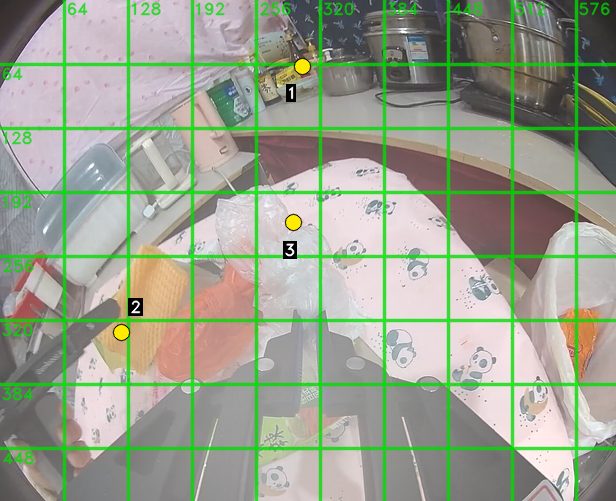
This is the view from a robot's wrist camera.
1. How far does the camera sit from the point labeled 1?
0.761 meters
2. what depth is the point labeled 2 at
0.163 meters
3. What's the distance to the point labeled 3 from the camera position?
0.310 meters
